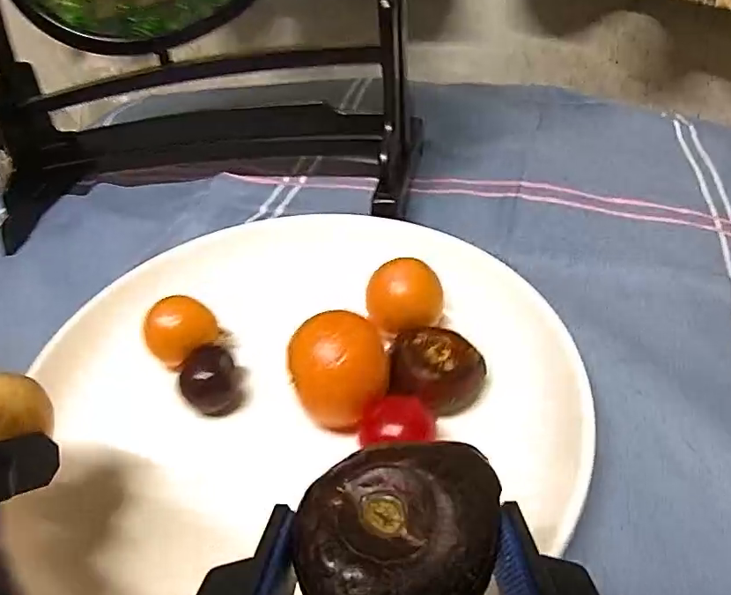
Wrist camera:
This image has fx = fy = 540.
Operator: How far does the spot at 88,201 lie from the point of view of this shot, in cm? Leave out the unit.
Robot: 43.8
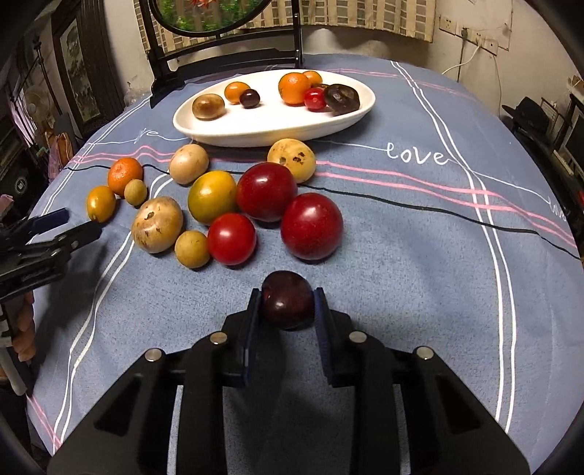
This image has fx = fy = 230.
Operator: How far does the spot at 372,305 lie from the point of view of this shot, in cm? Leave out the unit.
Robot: 12.0
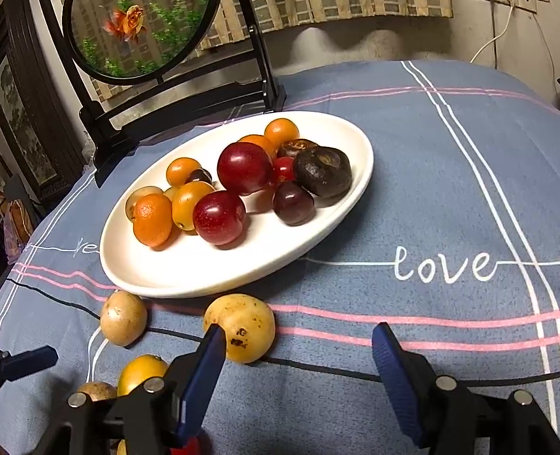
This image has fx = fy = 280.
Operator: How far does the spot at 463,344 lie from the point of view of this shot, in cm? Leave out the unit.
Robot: 11.2
